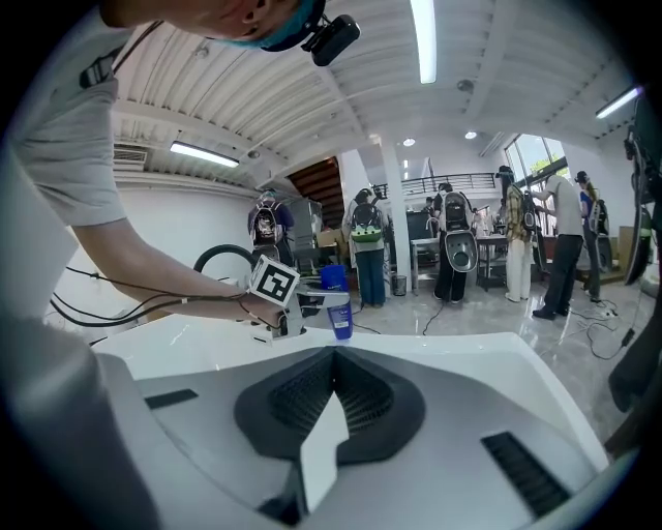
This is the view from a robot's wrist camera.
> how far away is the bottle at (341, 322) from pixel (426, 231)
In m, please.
2.7 metres.
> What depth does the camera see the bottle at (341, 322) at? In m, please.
0.4 metres.
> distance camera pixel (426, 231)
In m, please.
2.4 metres.
